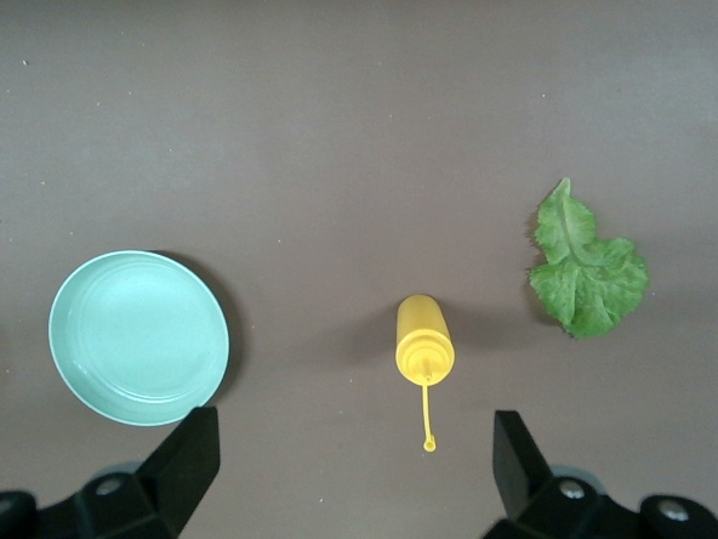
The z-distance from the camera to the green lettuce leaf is 50.2 centimetres.
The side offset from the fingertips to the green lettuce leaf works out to 22.8 centimetres to the right.
